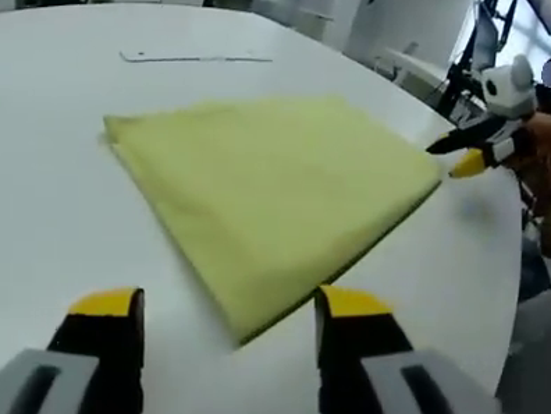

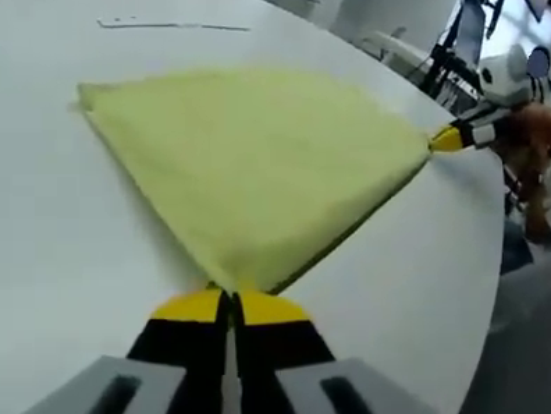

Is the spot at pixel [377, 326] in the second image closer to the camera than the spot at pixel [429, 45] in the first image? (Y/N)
Y

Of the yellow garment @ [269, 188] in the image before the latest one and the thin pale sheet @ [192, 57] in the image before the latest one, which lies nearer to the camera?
The yellow garment

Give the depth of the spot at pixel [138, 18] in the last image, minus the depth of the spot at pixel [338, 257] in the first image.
169 millimetres

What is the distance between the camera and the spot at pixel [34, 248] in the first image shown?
About 130 millimetres

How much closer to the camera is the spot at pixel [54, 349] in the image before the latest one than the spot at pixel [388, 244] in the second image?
153 millimetres

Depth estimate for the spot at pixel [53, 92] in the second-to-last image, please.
About 244 millimetres

